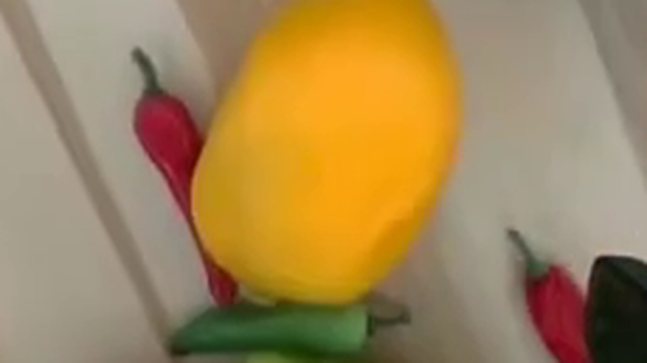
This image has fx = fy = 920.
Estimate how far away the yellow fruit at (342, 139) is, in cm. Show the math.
Real size ≈ 4.9 cm
Edges: (229, 86), (443, 187)
Size in the image = √((443 − 229)² + (187 − 86)²) = 237 px
Distance = focal length × real size / size in the image = 920 × 4.9 / 237 = 19.0 cm
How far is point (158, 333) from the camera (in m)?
0.252
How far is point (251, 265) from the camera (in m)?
0.198
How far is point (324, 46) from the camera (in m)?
0.186
